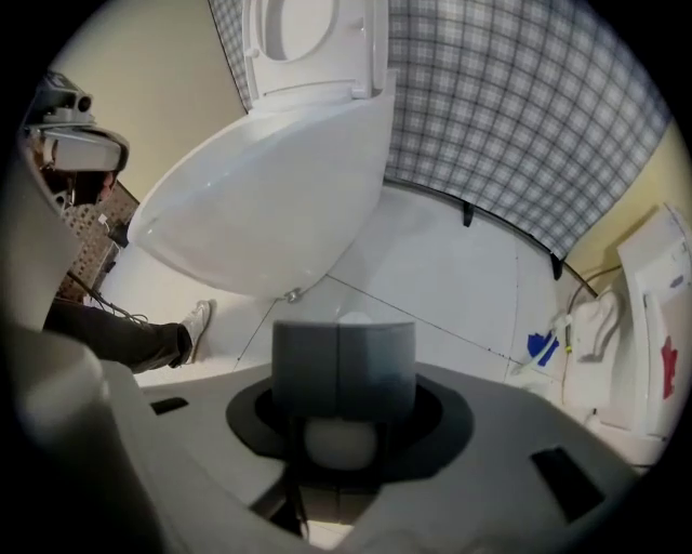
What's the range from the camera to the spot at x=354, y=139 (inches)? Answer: about 10.3 inches
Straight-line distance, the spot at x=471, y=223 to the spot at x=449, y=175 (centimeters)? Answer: about 22.7 centimeters
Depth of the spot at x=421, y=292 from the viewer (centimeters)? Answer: about 49.7 centimeters
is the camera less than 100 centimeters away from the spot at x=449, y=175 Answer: yes
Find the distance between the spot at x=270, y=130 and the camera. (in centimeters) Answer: about 31.8 centimeters
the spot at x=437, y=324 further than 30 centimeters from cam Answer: yes
